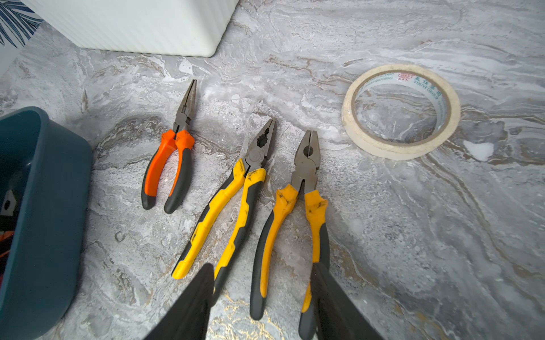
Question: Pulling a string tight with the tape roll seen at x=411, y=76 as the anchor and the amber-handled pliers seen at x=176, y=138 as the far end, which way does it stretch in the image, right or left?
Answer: left

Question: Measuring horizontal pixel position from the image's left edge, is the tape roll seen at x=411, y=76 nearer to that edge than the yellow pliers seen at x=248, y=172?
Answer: no

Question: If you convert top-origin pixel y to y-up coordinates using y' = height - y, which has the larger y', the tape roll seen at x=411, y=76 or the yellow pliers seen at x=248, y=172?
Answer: the tape roll

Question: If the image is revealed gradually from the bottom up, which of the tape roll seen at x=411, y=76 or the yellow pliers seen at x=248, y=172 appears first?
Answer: the yellow pliers

